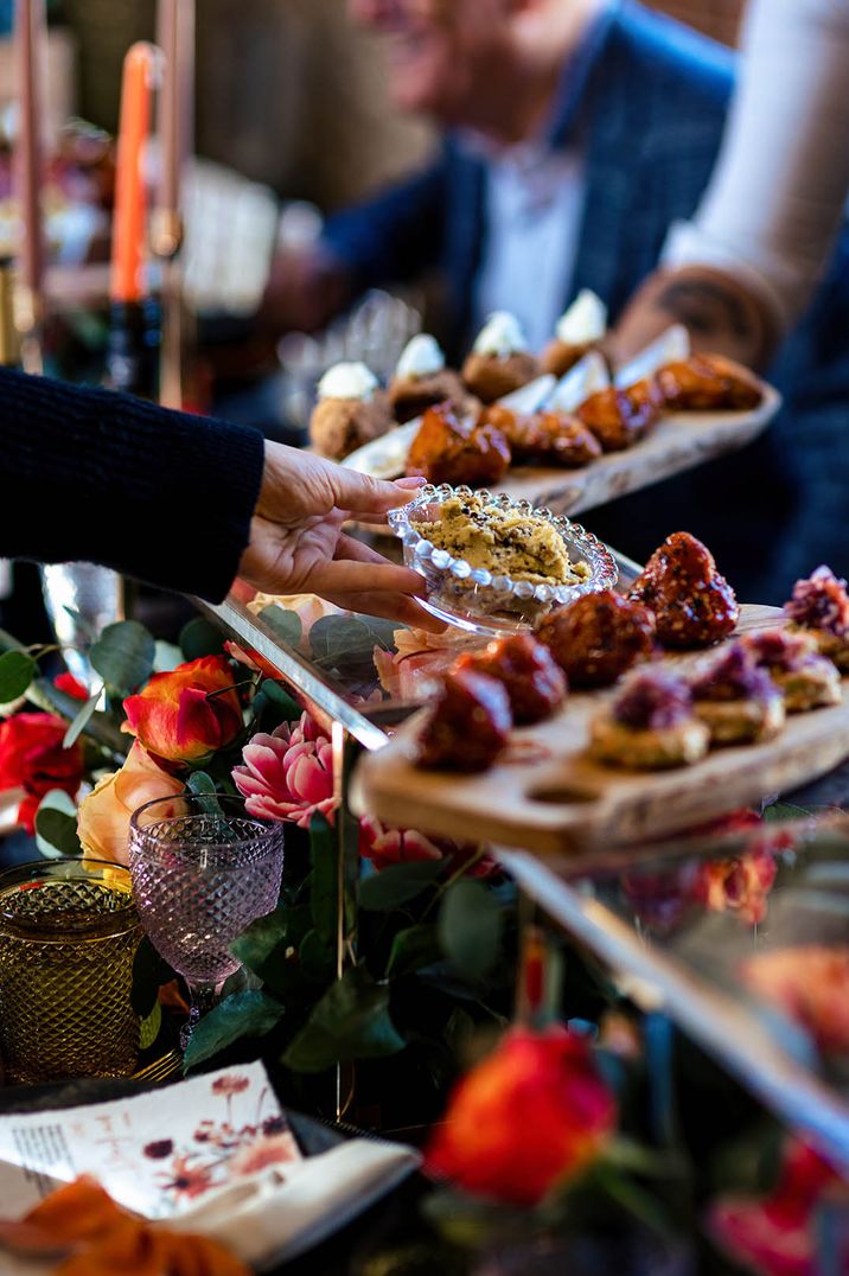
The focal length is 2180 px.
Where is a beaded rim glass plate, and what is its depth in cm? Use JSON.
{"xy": [485, 588], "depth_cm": 123.9}
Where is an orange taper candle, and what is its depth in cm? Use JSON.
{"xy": [132, 171], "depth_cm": 166.1}
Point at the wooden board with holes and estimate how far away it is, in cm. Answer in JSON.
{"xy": [613, 466], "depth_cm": 154.2}
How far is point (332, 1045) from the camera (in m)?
1.134
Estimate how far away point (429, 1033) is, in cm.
121.6
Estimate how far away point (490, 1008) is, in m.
1.195
